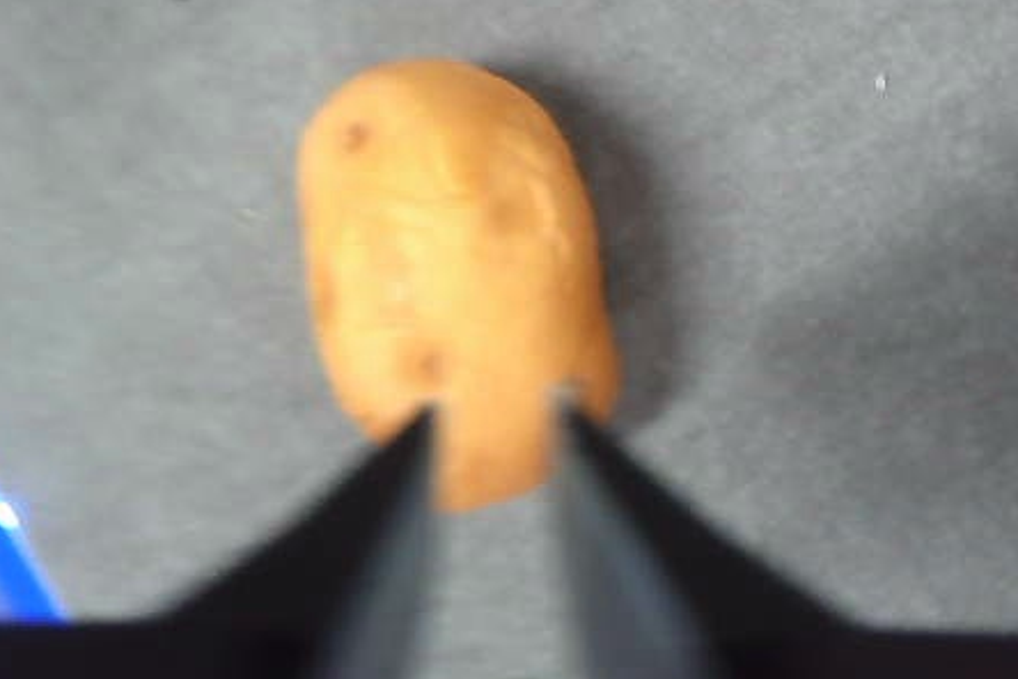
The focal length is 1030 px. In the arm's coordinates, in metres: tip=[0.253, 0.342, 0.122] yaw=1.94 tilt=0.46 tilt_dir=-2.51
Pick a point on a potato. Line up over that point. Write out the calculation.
Potato: pixel (445, 205)
Where the gripper would land: (560, 370)
Gap right in the picture ≈ -0.017 m
Gap up in the picture ≈ 0.032 m
Picture right, in the arm's axes = (cos(yaw), sin(yaw)) = (cos(1.94), sin(1.94)) = (-0.361, 0.933)
Picture up, in the arm's axes = (-sin(yaw), cos(yaw)) = (-0.933, -0.361)
Move = gap right × picture right + gap up × picture up = -0.017 × (-0.361, 0.933) + 0.032 × (-0.933, -0.361) = (-0.024, -0.027) m
Goal = tip + move = (0.253, 0.342) + (-0.024, -0.027) = (0.229, 0.315) m
Distance to move = √((-0.024)² + (-0.027)²) = 0.036 m
Lined up before the move (within 0.02 m)? 0.036 ≥ 0.02, so no
